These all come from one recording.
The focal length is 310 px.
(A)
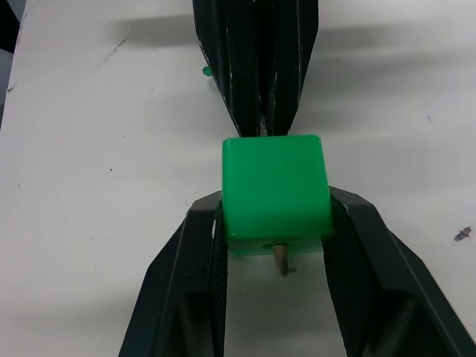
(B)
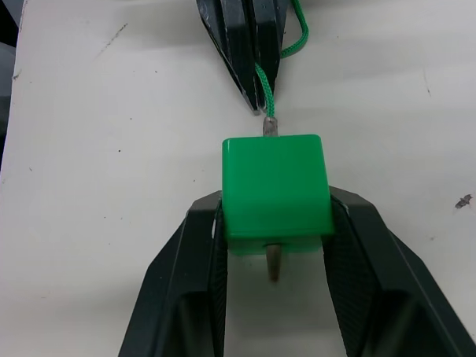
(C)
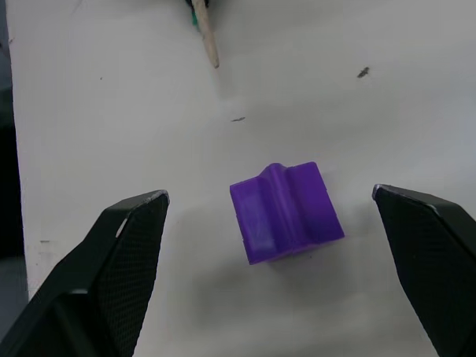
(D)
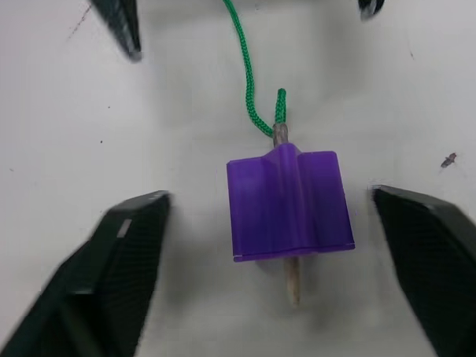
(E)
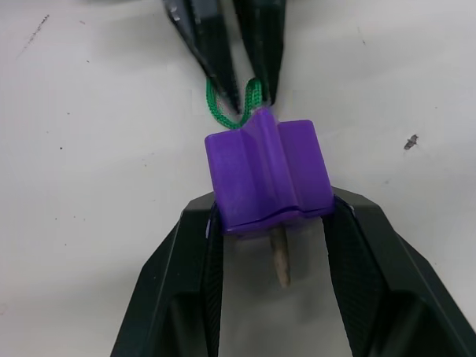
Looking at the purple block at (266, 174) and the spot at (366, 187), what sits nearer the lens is the purple block at (266, 174).
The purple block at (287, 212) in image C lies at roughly 94 mm from the camera.
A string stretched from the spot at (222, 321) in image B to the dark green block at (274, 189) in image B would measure 34 mm.
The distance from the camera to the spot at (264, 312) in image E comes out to 91 mm.
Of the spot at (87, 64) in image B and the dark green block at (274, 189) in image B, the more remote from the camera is the spot at (87, 64) in image B.
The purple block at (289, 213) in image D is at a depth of 82 mm.
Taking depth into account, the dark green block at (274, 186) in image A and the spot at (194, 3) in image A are 57 mm apart.
